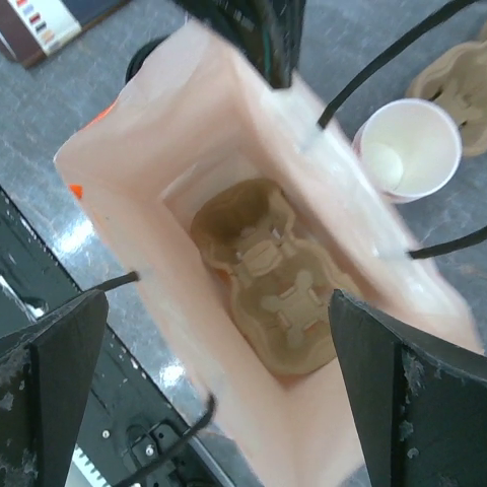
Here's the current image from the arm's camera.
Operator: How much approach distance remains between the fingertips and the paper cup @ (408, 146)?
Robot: 26.1 centimetres.
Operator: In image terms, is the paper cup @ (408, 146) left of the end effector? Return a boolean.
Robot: False
